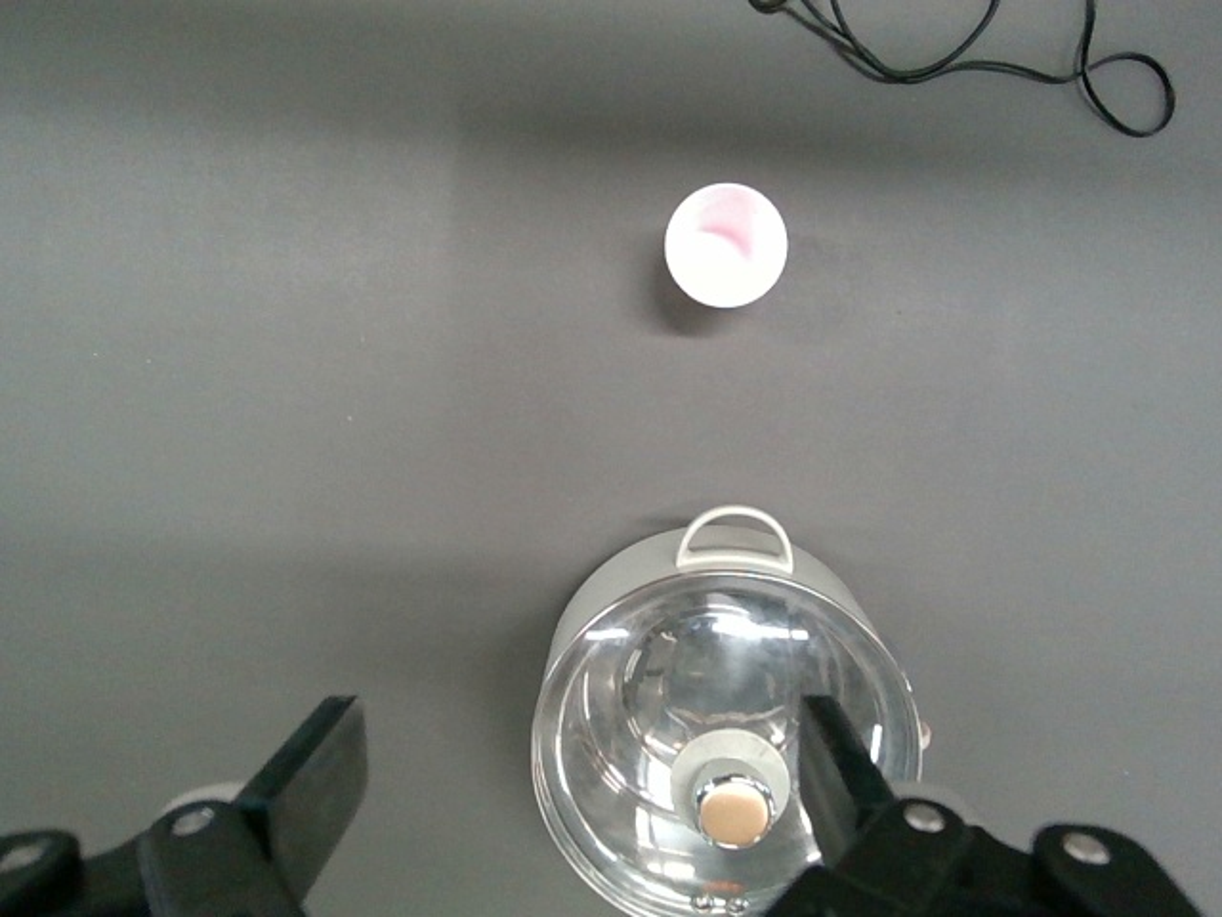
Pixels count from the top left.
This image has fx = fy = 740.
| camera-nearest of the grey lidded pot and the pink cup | The grey lidded pot. |
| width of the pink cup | 8.0 cm. |
